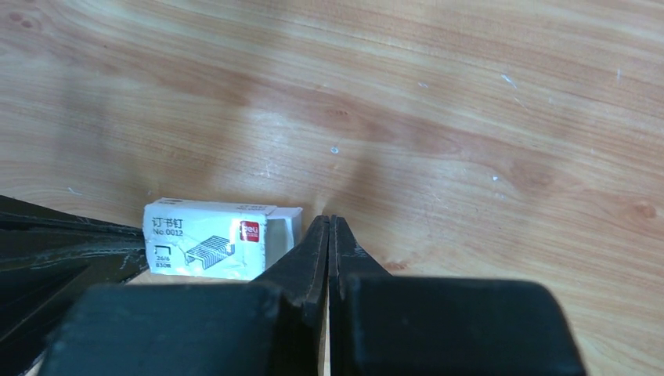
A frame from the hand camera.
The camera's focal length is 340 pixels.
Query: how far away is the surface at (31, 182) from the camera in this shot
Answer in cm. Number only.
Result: 16.0
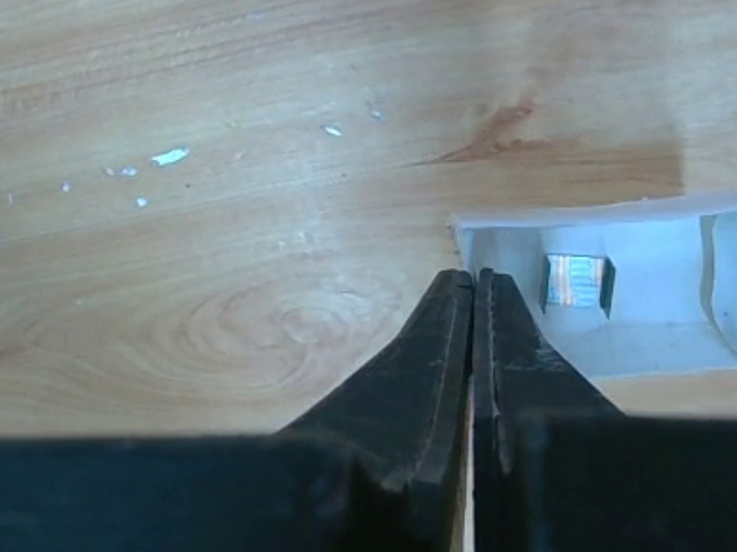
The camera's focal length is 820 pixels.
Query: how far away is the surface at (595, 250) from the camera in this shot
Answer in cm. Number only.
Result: 15.9
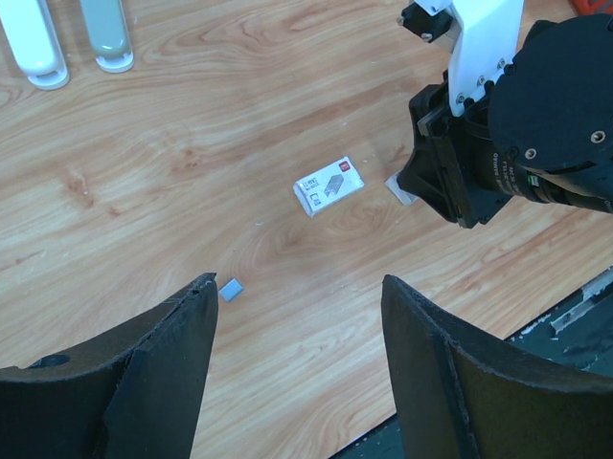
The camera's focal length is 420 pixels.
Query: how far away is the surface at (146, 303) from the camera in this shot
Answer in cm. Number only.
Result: 32.3
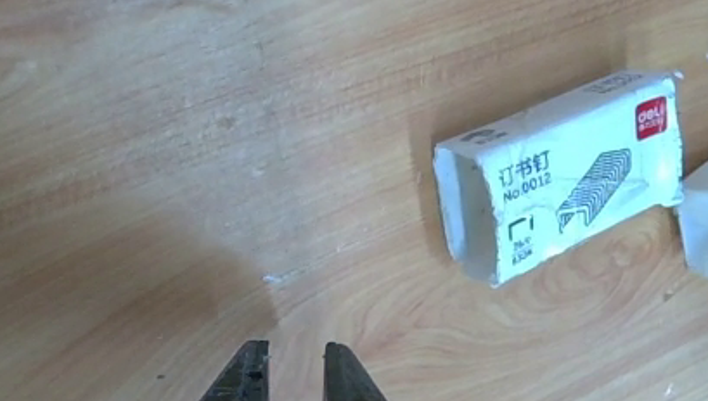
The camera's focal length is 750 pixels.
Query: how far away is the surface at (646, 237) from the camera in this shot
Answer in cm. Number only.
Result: 21.1
